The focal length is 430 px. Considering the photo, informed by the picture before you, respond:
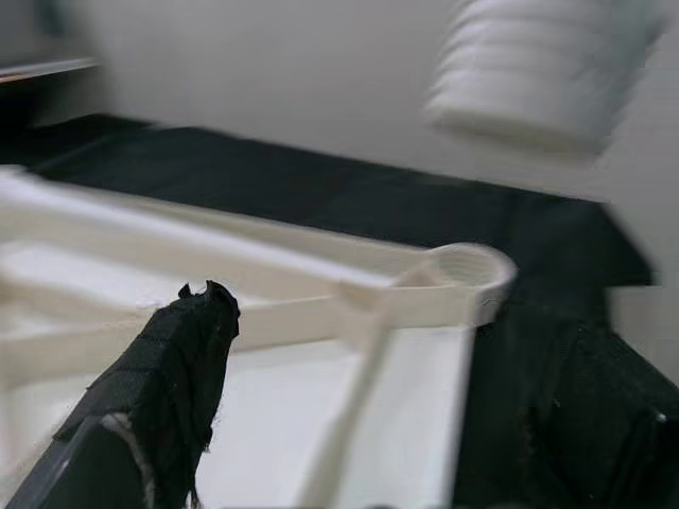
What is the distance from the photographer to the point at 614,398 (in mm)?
66

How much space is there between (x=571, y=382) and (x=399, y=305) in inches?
8.12

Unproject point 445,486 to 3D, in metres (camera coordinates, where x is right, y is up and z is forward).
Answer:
(0.043, -0.098, 0.180)

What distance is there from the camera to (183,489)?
0.072 m

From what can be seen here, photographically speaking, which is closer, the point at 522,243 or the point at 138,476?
the point at 138,476

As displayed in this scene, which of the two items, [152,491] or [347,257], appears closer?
[152,491]

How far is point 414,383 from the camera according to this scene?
0.246 metres

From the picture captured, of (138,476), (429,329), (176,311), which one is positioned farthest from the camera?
(429,329)

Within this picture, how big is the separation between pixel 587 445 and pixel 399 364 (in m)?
0.195

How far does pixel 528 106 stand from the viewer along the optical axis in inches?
4.94

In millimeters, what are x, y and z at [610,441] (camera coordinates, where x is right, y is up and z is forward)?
(41, -29, 66)

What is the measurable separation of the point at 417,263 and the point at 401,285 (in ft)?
0.108

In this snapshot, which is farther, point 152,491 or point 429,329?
point 429,329

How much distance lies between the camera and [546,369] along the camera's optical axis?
3.27 inches

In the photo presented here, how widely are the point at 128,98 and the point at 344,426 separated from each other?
0.806m

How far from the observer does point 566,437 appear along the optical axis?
75mm

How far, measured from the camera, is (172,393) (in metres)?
0.069

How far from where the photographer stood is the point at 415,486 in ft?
0.604

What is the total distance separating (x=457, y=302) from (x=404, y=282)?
0.133ft

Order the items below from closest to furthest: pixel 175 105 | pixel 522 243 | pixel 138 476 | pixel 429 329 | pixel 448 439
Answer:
pixel 138 476
pixel 448 439
pixel 429 329
pixel 522 243
pixel 175 105

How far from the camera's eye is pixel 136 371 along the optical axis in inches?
2.55

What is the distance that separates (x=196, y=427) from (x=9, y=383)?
0.803 ft

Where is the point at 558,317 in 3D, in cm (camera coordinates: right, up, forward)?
(4.3, -1.3, 8.5)
